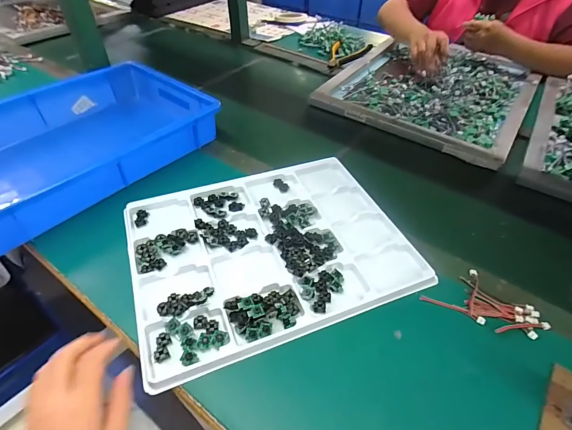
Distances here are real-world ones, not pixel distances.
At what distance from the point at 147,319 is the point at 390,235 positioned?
0.339 m

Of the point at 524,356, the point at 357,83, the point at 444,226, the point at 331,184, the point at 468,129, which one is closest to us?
the point at 524,356

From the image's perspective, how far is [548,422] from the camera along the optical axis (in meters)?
0.332

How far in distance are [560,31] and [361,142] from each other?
62.6 centimetres

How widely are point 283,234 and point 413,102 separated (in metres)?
0.459

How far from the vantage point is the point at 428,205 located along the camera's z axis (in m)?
0.513

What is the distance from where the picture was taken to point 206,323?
15.38 inches

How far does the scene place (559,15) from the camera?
0.857m

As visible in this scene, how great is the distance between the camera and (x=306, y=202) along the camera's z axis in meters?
0.534

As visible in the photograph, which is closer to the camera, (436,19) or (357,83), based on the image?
(357,83)

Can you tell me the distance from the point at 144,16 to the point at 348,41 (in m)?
0.777

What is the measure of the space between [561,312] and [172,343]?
0.465 m

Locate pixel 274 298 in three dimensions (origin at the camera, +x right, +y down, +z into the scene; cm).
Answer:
(-1.3, 10.1, 41.2)

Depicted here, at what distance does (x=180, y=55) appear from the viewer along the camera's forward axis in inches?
41.47

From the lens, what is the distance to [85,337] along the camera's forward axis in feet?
1.061

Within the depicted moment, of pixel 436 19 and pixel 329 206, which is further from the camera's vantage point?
pixel 436 19

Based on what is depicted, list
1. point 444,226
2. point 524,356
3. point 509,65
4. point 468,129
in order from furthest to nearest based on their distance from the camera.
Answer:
point 509,65 > point 468,129 > point 444,226 > point 524,356

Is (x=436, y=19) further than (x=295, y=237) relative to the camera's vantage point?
Yes

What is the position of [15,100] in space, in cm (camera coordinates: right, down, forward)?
(-48.3, -20.5, 60.7)

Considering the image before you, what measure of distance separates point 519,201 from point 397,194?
9.76 inches

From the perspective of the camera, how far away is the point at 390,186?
54.9 cm

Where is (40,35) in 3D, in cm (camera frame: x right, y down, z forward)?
(-76.9, -56.2, 106.8)

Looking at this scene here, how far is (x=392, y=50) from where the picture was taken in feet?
3.242
